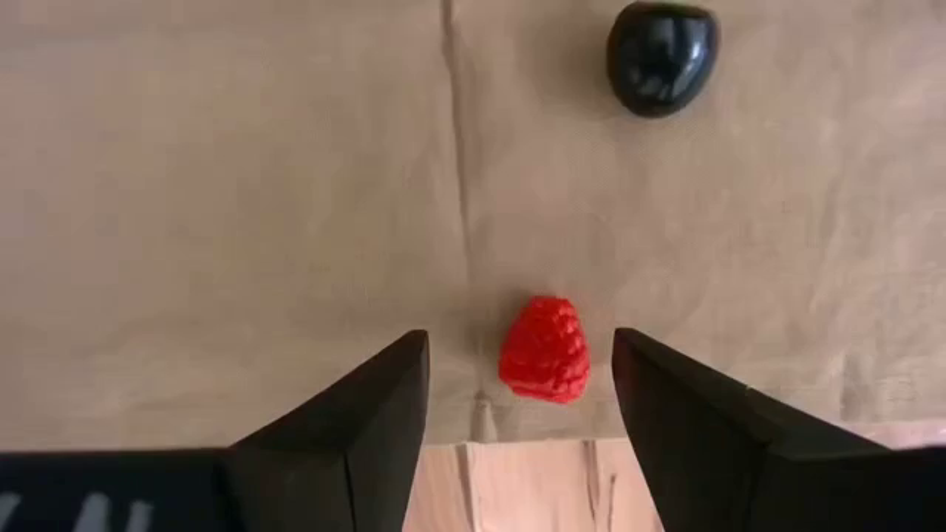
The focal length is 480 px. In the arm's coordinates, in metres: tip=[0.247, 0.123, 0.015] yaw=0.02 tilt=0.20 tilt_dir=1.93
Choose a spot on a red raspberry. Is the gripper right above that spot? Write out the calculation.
Red raspberry: at (543, 362)
Going straight down, the gripper lands at: (527, 331)
Offset right in the image: about 0.004 m
Offset up in the image: about -0.007 m
Image right, in the arm's axes = (cos(yaw), sin(yaw)) = (cos(0.02), sin(0.02)) = (1.000, 0.020)
Image up, in the arm's axes = (-sin(yaw), cos(yaw)) = (-0.020, 1.000)
Move = offset right * image right + offset up * image up = 0.004 * (1.000, 0.020) + (-0.007) * (-0.020, 1.000) = (0.004, -0.007) m
New position = tip + move = (0.247, 0.123) + (0.004, -0.007) = (0.251, 0.116) m
Distance to move = sqrt(0.004^2 + (-0.007)^2) = 0.008 m
Lined up (within 0.02 m)? 0.008 < 0.02, so yes
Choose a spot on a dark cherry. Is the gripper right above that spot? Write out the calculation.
Dark cherry: at (665, 34)
Going straight down, the gripper lands at: (527, 331)
Offset right in the image: about 0.028 m
Offset up in the image: about 0.068 m
Image right, in the arm's axes = (cos(yaw), sin(yaw)) = (cos(0.02), sin(0.02)) = (1.000, 0.020)
Image up, in the arm's axes = (-sin(yaw), cos(yaw)) = (-0.020, 1.000)
Move = offset right * image right + offset up * image up = 0.028 * (1.000, 0.020) + 0.068 * (-0.020, 1.000) = (0.027, 0.069) m
New position = tip + move = (0.247, 0.123) + (0.027, 0.069) = (0.274, 0.192) m
Distance to move = sqrt(0.027^2 + 0.069^2) = 0.074 m
Lined up (within 0.02 m)? 0.074 >= 0.02, so no
